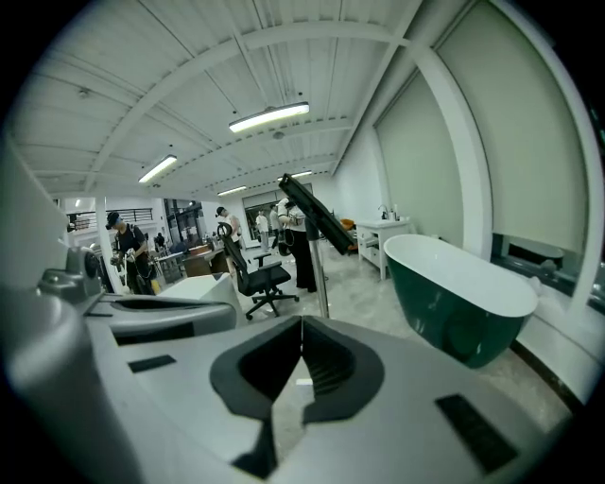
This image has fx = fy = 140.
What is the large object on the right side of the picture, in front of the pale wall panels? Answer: A green and white bathtub
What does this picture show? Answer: A fisheye view over a grey gripper shows a bright white room with people standing in the background, an office chair and various furnishings.
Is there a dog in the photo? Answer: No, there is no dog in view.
How far back from the lens is the point seen at (312,212)? Answer: 0.37 m
